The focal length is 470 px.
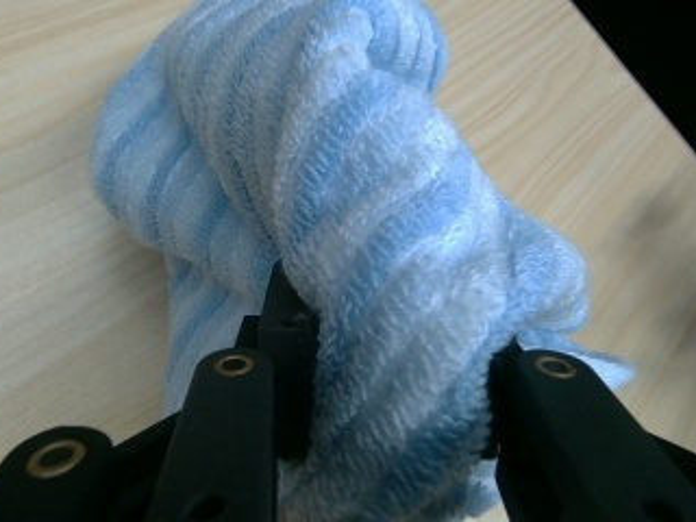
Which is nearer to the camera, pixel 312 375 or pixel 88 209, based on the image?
pixel 312 375

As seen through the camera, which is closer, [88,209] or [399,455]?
[399,455]

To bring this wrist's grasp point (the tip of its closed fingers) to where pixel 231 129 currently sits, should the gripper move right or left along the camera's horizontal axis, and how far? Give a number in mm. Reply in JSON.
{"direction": "left", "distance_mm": 28}

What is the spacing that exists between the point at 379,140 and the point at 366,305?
28 millimetres

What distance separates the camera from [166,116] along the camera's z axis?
0.417 ft

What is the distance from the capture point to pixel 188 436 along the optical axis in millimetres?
56

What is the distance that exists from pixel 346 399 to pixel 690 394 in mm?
277

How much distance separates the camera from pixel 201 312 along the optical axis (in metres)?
0.140

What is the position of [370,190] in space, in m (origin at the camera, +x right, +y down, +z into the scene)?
(0.004, -0.012, 0.079)

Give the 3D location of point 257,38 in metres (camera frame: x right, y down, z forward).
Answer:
(-0.018, -0.045, 0.094)

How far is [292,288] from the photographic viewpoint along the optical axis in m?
0.087

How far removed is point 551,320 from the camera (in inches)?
3.60

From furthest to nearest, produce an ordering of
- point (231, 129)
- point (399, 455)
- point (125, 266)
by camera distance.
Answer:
point (125, 266) > point (231, 129) > point (399, 455)

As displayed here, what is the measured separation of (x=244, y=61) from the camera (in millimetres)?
95

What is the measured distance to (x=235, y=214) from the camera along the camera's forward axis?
0.362ft

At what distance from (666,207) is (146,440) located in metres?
0.347

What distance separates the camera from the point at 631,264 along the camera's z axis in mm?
285

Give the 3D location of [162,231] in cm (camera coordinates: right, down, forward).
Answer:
(-5.1, -0.8, 12.7)

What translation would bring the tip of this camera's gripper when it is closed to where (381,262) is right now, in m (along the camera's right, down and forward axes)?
(0.002, -0.007, -0.038)

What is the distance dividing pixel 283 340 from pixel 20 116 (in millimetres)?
163

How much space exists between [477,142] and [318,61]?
0.665ft

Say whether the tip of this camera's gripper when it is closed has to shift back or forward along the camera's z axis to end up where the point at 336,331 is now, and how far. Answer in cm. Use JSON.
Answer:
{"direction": "back", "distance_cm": 3.7}

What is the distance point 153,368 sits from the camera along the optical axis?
0.165m

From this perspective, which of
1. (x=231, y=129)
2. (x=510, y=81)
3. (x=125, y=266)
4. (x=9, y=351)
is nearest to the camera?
(x=231, y=129)

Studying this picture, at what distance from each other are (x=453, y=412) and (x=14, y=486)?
57 mm

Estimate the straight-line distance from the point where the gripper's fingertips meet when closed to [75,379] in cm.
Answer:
10.9

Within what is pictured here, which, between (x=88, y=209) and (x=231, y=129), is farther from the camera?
(x=88, y=209)
